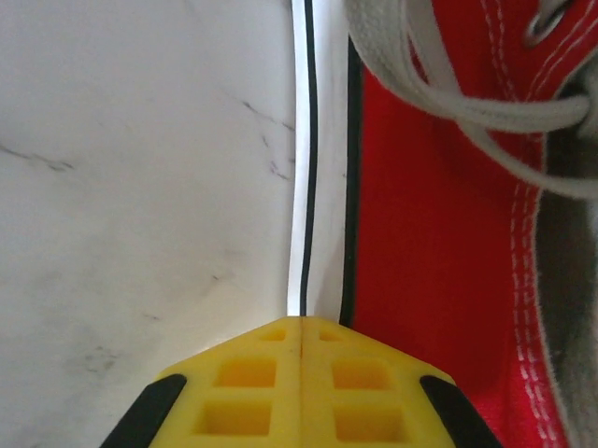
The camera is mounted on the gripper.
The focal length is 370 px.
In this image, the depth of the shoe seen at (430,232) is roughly 3.8 inches.
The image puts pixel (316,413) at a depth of 2.2 inches.
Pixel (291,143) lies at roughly 4.0 inches from the camera.
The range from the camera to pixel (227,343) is 3.0 inches.
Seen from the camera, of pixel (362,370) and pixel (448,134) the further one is pixel (448,134).
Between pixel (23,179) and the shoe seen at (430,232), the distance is 3.7 inches.
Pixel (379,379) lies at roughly 2.7 inches from the camera.
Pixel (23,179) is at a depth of 2.8 inches.
